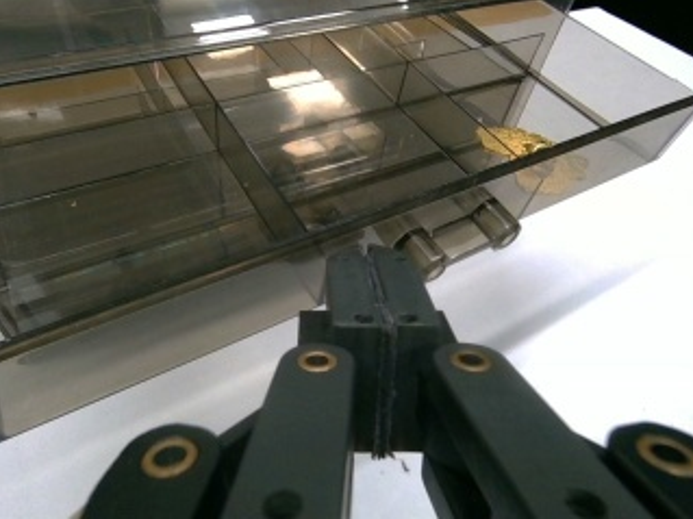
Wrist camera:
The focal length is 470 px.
(1) camera to point <233, 398> distance pls
I need it in meters. Roughly is fine. Reply in plain English.
Solution: 0.17 metres or so.
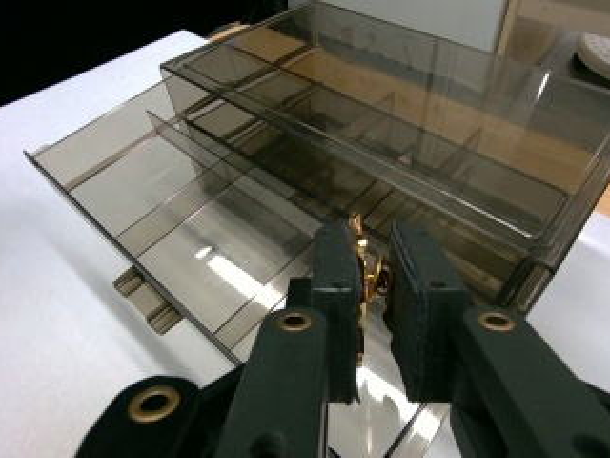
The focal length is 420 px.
(2) camera to point <365, 208> distance pls
I need it in meters. Roughly is fine. Reply in plain English.
Solution: 0.19 metres or so.
